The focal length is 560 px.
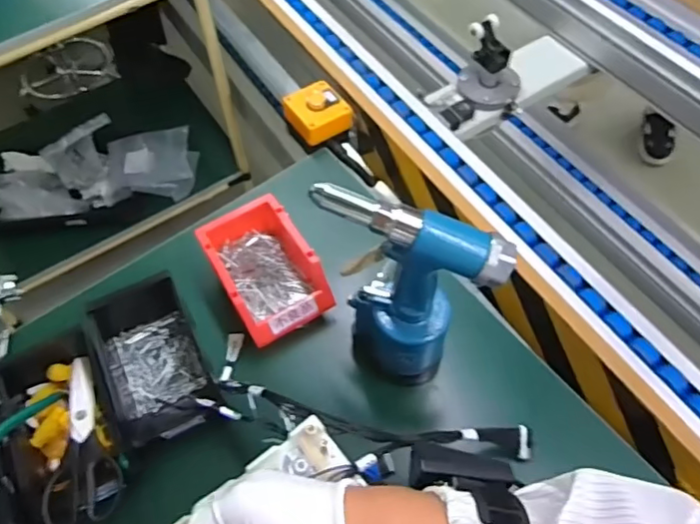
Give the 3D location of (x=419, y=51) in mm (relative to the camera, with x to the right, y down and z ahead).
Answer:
(192, -596, 1626)

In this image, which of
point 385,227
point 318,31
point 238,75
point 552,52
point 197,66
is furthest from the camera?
point 197,66

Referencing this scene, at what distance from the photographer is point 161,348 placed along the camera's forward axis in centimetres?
67.0

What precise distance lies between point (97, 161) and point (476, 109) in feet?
3.63

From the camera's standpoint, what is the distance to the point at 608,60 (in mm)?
1053

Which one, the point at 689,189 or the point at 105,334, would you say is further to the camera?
the point at 689,189

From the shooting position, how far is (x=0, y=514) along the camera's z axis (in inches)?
22.19

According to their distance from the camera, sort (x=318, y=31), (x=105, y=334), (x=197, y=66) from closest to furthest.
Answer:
1. (x=105, y=334)
2. (x=318, y=31)
3. (x=197, y=66)

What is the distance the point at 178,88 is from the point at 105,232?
0.68m

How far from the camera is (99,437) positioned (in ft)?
1.90

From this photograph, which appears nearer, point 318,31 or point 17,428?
point 17,428

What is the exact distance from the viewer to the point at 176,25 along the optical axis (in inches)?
70.54

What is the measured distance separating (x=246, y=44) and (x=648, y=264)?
1135 millimetres

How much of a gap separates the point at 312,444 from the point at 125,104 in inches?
77.06

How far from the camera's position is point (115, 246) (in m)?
1.59

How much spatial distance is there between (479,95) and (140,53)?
1374 mm

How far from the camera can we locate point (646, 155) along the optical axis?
2.08 m

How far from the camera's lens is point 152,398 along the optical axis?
2.093 ft

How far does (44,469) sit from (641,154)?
2124 millimetres

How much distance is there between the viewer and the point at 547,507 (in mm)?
386

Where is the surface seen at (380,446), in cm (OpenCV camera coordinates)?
(2.5, 15.6, 47.2)

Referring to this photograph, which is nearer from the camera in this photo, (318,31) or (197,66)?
(318,31)

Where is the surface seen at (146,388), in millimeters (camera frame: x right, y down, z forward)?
(-241, 150, 641)
